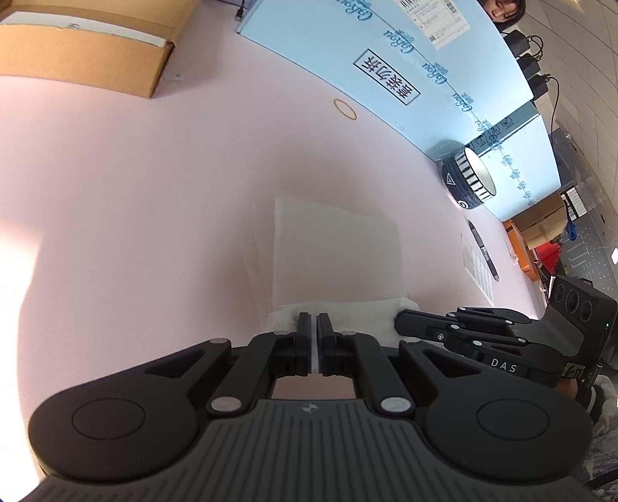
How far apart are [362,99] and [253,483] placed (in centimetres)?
50.4

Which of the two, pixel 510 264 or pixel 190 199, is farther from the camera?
pixel 510 264

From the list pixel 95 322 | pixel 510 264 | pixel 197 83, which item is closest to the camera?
pixel 95 322

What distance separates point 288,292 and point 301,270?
0.070 feet

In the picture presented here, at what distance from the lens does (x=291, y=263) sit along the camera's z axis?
0.20 metres

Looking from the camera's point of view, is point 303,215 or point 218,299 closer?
point 218,299

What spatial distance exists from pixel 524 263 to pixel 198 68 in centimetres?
107.0

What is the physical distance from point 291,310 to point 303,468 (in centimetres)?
13.4

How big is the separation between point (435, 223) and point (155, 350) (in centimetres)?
39.5

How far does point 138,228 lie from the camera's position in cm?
13.7

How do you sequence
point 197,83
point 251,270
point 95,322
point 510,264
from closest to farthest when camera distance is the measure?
point 95,322 → point 251,270 → point 197,83 → point 510,264

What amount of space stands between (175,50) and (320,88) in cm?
21.8

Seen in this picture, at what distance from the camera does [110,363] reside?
0.332 feet

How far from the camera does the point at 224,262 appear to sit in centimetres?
16.4

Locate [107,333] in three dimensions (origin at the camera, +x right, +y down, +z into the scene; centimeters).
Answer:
(-9.4, 3.8, 10.6)

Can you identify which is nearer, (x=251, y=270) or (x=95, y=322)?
(x=95, y=322)

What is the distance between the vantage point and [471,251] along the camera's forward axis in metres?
0.46

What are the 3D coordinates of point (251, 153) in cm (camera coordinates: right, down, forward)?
(-4.7, -7.9, 22.0)

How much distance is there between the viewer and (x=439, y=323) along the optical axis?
212 mm

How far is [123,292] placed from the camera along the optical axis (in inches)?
4.71

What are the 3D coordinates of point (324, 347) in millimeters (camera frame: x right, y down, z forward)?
(6, 38, 110)

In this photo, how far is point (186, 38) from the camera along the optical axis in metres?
0.24

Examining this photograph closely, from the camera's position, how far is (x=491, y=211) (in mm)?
790
